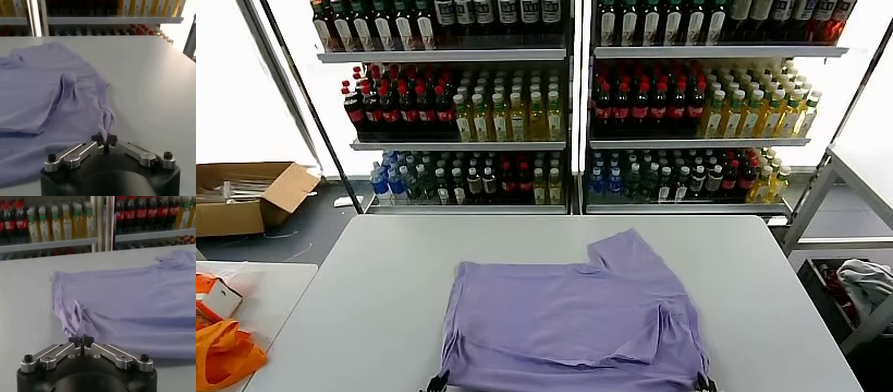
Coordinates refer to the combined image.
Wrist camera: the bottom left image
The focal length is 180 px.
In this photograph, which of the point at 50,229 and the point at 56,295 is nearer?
the point at 56,295

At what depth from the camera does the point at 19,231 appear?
3.428ft

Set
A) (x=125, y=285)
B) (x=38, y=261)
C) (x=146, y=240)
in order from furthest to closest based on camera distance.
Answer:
(x=146, y=240)
(x=38, y=261)
(x=125, y=285)

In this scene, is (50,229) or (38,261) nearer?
(38,261)

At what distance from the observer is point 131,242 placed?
146.9cm

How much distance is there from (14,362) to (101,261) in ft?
1.399

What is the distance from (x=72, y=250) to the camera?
52.54 inches

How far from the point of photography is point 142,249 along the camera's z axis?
685mm

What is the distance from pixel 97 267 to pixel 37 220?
73.1 centimetres

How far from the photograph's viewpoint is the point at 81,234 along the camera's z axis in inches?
45.05

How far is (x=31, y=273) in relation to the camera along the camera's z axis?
0.511 metres

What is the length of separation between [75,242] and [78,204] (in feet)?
0.766

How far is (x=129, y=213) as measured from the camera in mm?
1154

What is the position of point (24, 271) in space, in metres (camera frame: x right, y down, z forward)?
(-0.229, -0.069, 0.518)

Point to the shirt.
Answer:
(72, 318)

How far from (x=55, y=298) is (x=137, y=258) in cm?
34.9

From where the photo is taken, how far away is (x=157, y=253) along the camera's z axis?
654 millimetres

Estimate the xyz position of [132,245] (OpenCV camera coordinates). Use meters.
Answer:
(0.263, -0.383, 1.446)
